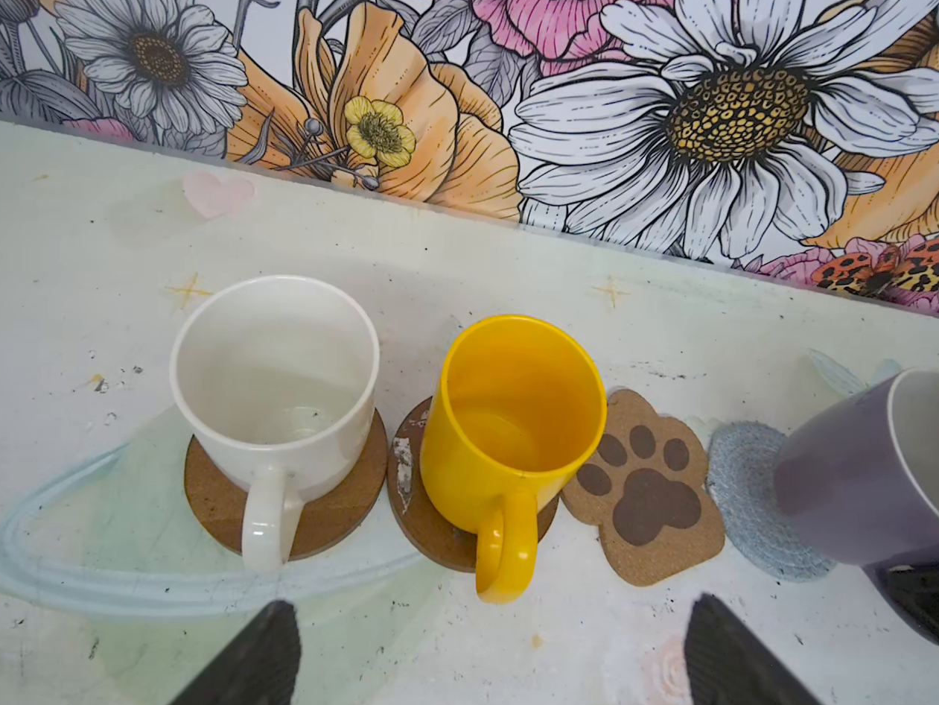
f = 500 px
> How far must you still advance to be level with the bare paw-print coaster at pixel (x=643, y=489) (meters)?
0.200 m in the pointing direction.
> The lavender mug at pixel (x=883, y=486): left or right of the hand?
Confirmed: right.
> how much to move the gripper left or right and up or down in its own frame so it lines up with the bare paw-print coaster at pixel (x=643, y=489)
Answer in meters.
The in-plane displacement from the gripper axis to the bare paw-print coaster at pixel (x=643, y=489) amounts to 0.103 m right and 0.146 m down.
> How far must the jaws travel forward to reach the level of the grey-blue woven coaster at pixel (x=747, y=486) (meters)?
0.216 m along the approach axis.
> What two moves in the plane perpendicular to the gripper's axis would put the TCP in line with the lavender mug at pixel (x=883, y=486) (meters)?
In gripper coordinates, pointing the fingers straight at the lavender mug at pixel (x=883, y=486) calls for a shift of 0.196 m right and 0.083 m down.
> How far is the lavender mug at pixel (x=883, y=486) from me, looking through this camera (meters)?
Around 0.250 m.
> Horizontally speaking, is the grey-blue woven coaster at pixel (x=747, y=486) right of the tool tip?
yes
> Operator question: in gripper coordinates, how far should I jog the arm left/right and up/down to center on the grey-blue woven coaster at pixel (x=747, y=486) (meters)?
It's 0.184 m right and 0.158 m down in the gripper's frame.
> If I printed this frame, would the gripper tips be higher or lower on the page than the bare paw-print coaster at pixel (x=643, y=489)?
In the frame, the gripper tips appear lower than the bare paw-print coaster at pixel (x=643, y=489).
